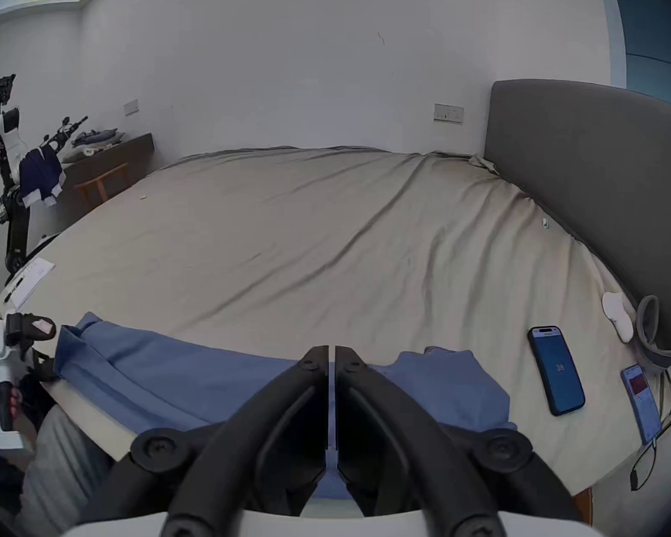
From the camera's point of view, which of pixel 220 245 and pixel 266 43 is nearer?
pixel 220 245

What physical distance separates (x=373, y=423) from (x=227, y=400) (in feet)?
0.71

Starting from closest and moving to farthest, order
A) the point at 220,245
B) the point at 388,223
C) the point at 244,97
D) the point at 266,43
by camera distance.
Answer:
the point at 220,245
the point at 388,223
the point at 266,43
the point at 244,97

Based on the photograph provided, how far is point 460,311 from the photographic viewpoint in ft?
1.15

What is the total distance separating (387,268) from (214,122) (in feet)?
4.88

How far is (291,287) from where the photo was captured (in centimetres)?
40.1

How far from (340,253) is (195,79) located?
5.094ft

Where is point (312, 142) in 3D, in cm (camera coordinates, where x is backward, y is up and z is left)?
(-129.0, 73.6, 13.3)

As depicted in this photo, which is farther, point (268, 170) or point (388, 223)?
point (268, 170)

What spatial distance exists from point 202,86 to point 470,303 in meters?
1.73

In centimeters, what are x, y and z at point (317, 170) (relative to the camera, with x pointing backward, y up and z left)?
(-91.3, 38.8, 7.2)

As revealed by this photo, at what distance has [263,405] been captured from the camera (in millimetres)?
68

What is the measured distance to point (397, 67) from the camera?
3.162 ft

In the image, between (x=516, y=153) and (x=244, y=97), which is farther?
(x=244, y=97)

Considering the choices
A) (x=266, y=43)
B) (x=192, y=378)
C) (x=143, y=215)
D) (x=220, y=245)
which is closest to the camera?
(x=192, y=378)

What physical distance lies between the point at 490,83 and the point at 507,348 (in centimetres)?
143.9

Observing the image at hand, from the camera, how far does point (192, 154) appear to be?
137.0 cm

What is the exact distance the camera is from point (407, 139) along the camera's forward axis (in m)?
1.22

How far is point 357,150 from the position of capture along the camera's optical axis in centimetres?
123.8

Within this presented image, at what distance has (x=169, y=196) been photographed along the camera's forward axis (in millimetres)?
767

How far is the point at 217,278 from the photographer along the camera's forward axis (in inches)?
16.28

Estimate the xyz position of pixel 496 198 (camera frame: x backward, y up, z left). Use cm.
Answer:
(-70.5, 23.3, -56.6)

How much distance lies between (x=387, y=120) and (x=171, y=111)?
4.730 feet
